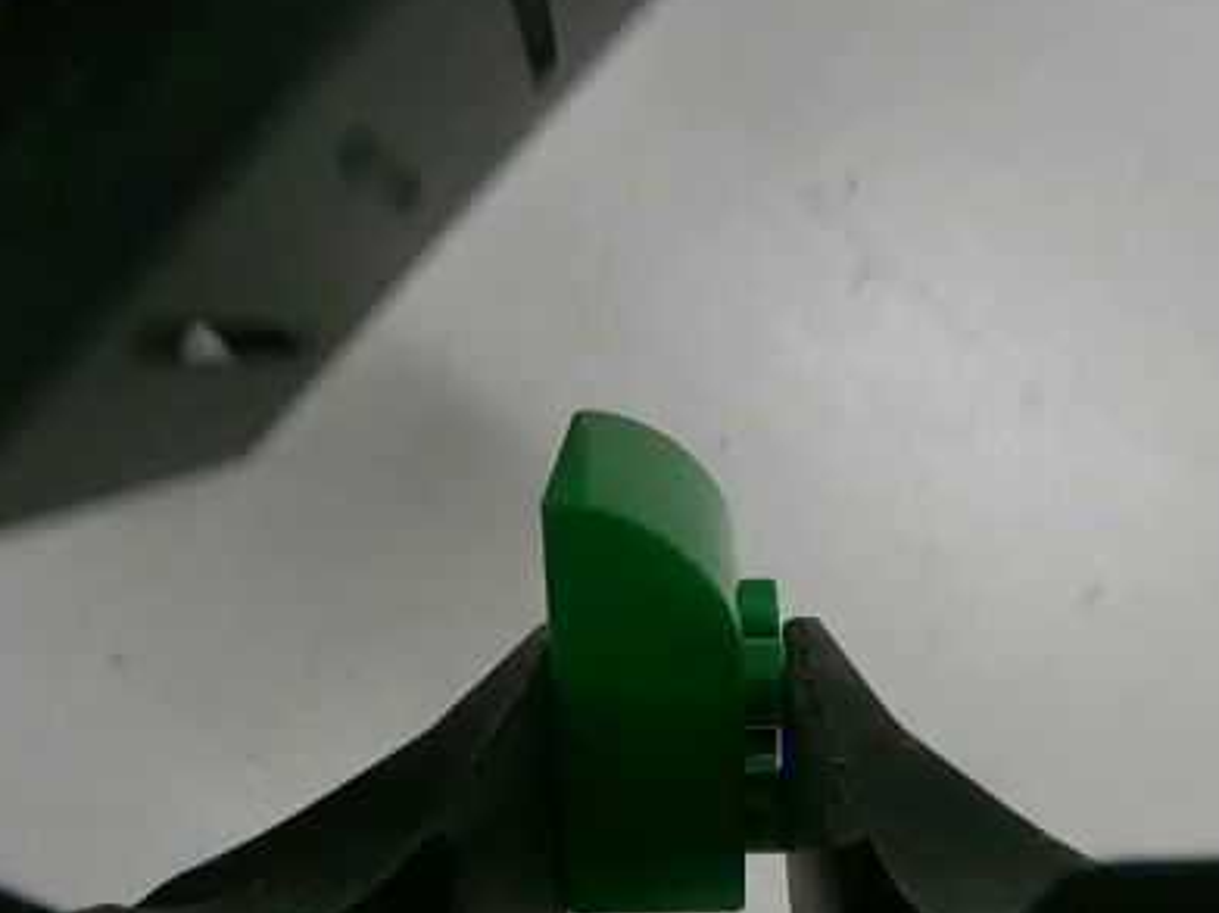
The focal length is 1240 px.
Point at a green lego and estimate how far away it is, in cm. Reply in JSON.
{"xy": [643, 671], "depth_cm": 12.8}
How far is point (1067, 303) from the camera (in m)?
0.27
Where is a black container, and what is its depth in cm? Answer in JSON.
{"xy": [194, 45], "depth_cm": 12.3}
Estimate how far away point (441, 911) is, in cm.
7.3
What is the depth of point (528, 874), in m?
0.10
